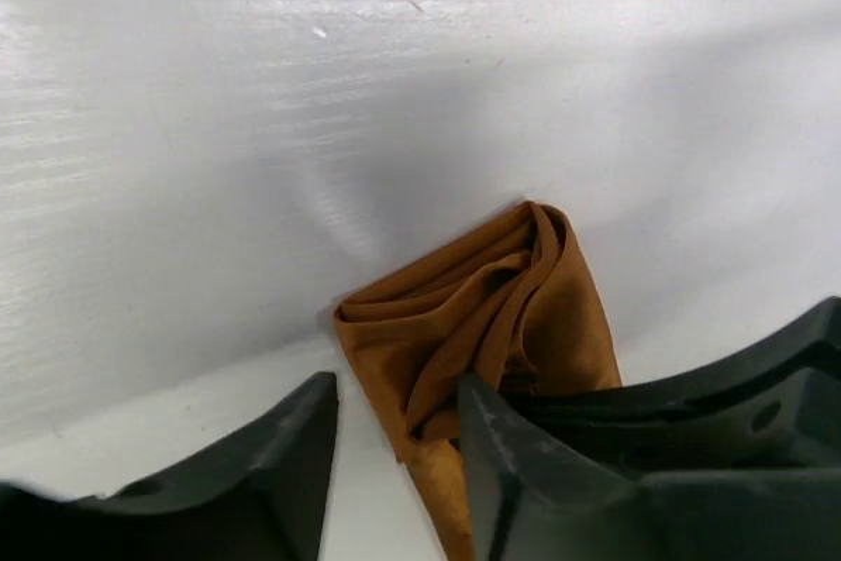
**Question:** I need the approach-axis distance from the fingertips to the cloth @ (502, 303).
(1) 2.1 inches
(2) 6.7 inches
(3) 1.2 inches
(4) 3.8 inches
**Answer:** (3)

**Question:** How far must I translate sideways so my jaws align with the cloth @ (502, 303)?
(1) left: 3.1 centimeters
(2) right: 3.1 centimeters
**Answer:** (2)

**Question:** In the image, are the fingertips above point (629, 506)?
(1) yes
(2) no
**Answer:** (1)

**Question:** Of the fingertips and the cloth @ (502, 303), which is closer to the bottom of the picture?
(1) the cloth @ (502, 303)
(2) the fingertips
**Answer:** (2)

